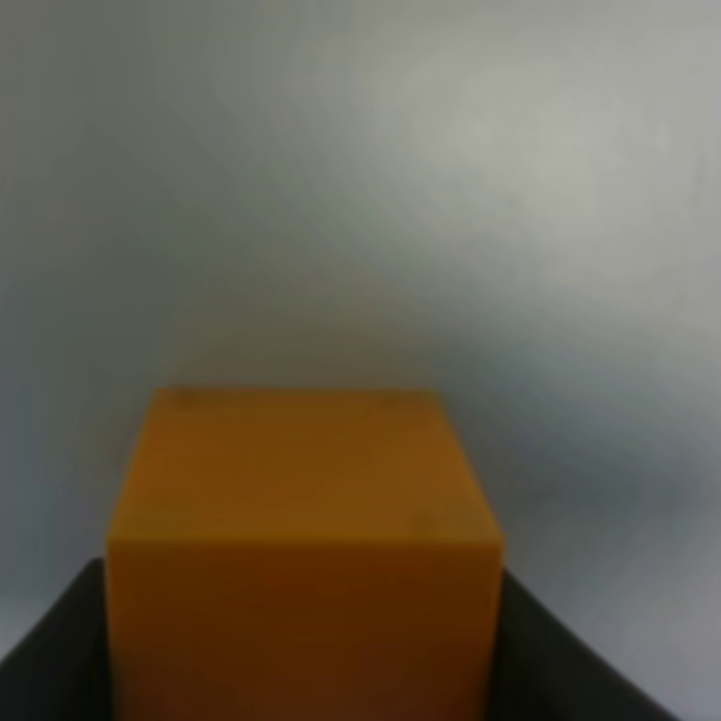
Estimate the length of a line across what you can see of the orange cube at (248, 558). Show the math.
True size ≈ 4.1 cm
Endpoints: (106, 558), (500, 558)
Size in pixels = 500 - 106 = 394 px
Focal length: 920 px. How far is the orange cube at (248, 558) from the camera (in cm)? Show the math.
Depth = focal length * true size / size in pixels = 920 * 4.1 / 394 = 9.6 cm
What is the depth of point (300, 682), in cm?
9.9
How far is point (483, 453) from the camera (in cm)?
13.4
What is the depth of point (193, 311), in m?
0.127
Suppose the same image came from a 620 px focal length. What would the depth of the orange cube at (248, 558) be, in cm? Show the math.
Depth = focal length * true size / size in pixels = 620 * 4.1 / 394 = 6.5 cm
